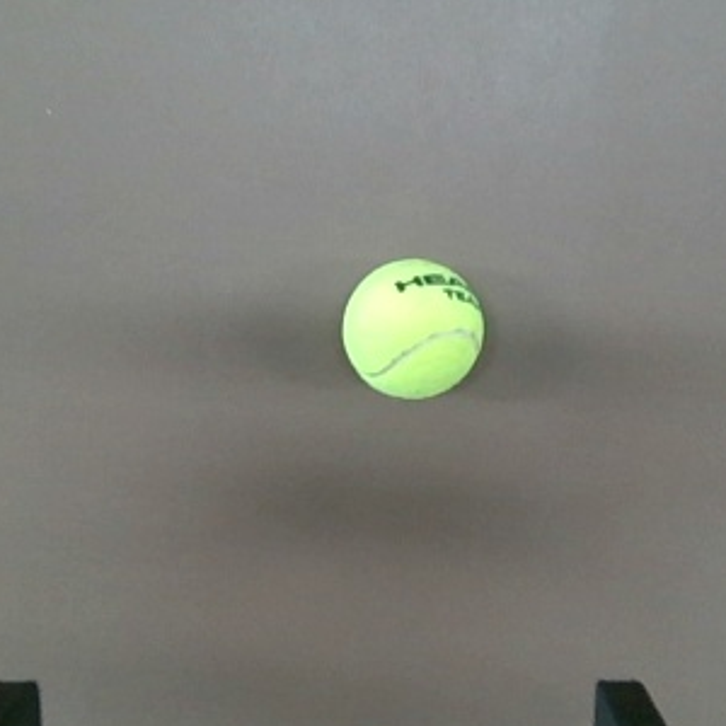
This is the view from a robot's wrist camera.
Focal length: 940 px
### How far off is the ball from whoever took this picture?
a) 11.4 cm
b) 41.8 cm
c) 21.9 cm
b)

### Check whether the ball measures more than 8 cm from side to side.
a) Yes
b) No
b)

